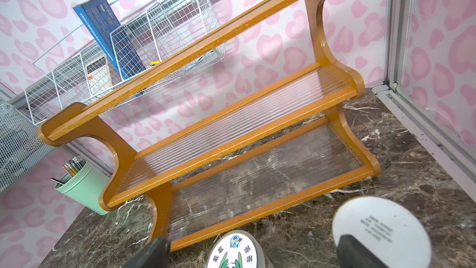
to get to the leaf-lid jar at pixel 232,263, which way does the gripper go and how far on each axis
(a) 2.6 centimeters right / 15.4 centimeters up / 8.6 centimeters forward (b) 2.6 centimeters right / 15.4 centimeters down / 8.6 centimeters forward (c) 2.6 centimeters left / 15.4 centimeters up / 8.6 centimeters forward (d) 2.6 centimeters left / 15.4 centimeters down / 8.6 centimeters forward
d
